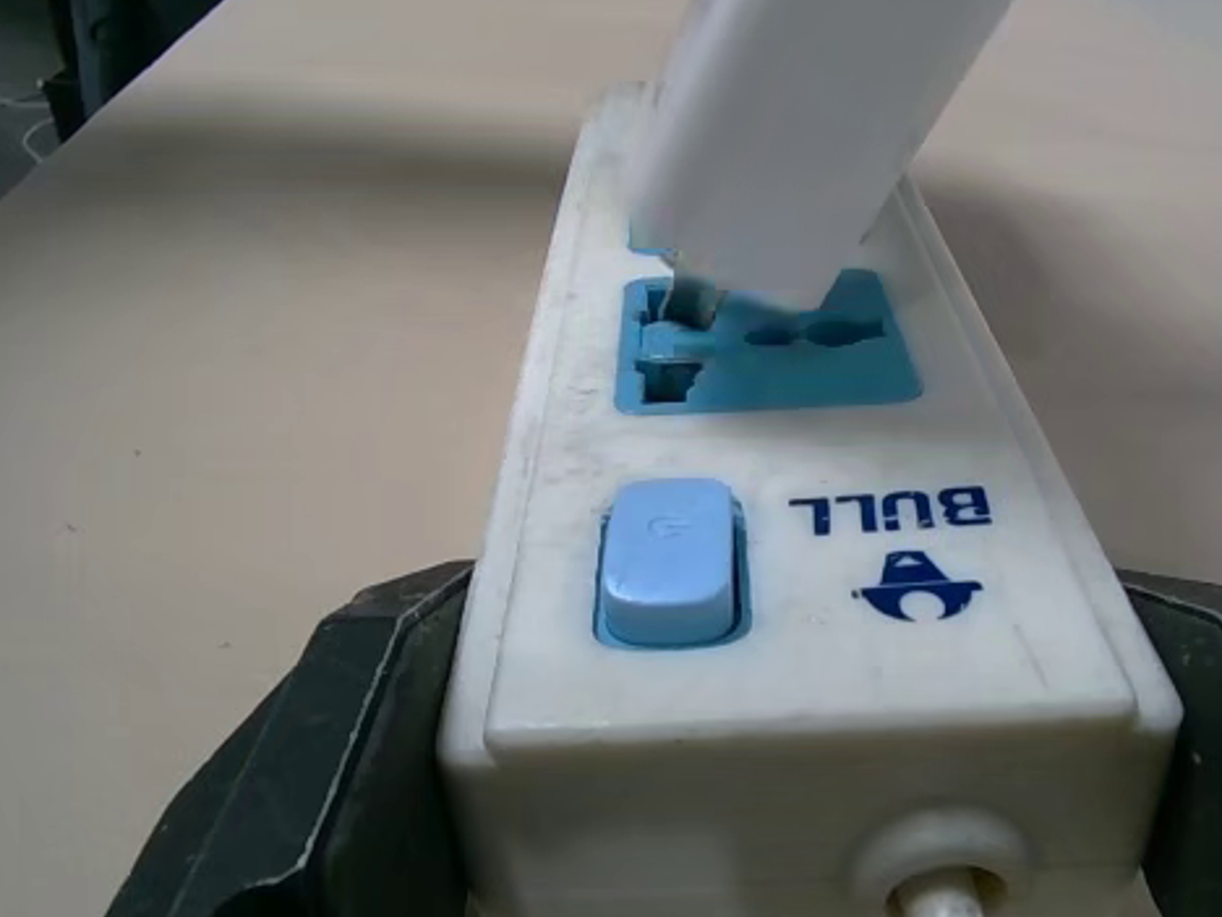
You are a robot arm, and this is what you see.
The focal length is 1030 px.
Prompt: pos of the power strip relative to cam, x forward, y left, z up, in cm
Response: (7.7, -0.7, -1.2)

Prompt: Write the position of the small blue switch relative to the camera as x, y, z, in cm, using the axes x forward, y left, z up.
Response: (8.4, 0.2, -0.3)

